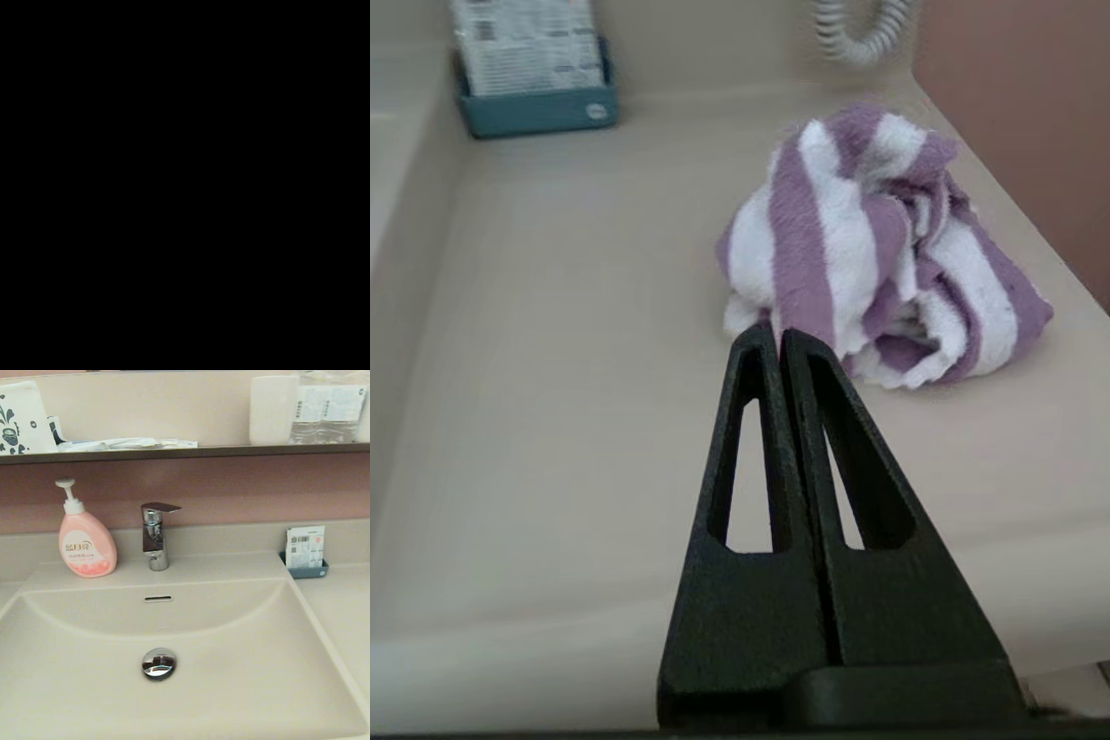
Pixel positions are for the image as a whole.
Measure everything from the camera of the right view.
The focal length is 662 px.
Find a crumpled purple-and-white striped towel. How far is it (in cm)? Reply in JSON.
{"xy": [878, 248], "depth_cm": 27.9}
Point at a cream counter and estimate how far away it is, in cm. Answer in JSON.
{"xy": [589, 340], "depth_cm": 33.4}
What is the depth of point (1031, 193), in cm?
59.5
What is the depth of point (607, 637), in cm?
23.1
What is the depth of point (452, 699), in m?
0.224
